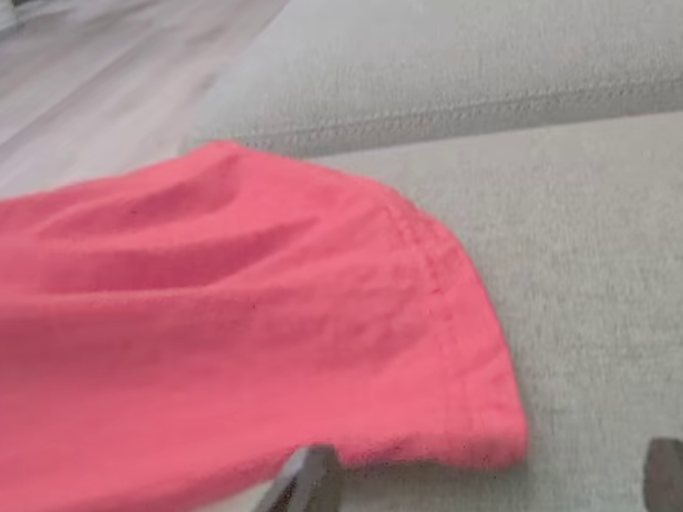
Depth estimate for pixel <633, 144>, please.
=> I'd say 11.9 inches.
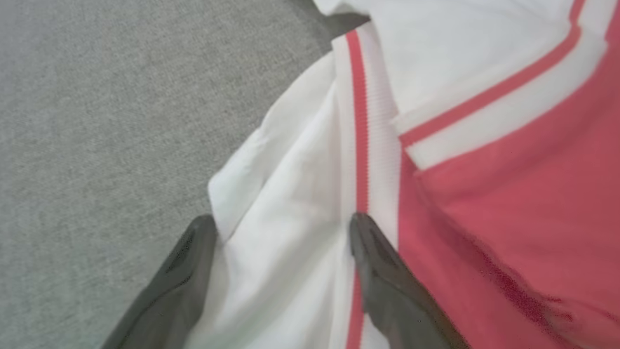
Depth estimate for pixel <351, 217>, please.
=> I'd say 4.0 inches.
